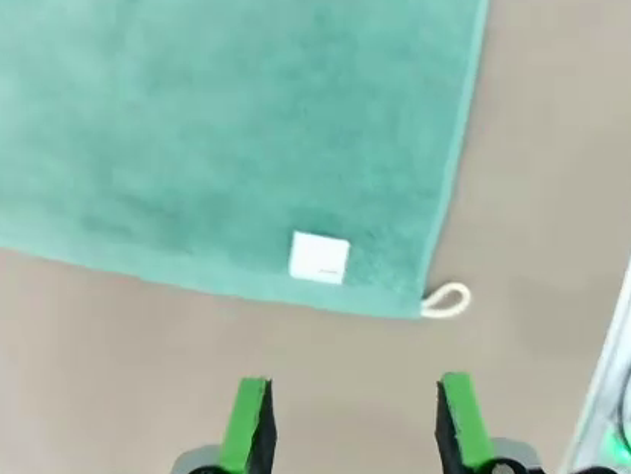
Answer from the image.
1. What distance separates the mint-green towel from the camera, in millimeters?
306 mm
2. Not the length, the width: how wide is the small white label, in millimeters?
34 mm
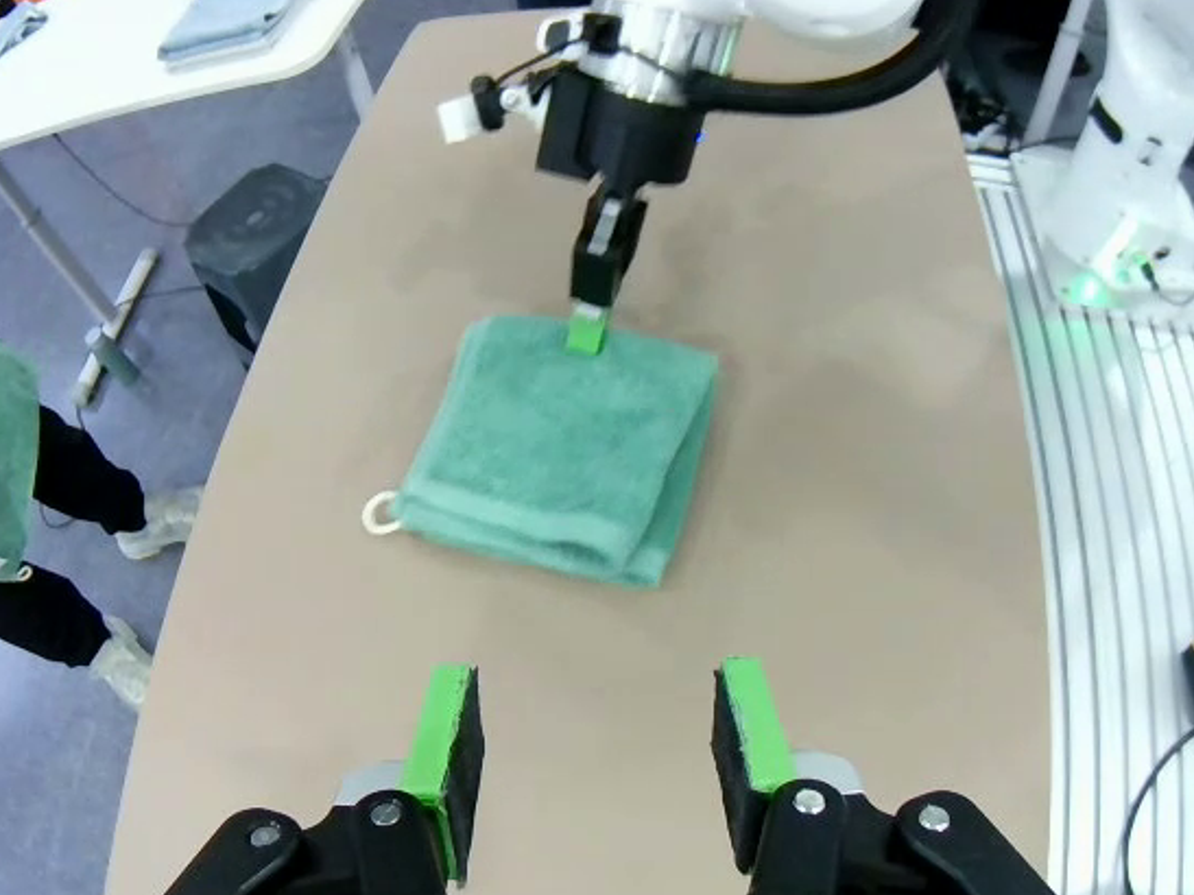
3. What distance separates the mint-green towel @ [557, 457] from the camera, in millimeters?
499 mm
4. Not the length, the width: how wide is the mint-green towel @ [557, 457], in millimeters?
173 mm
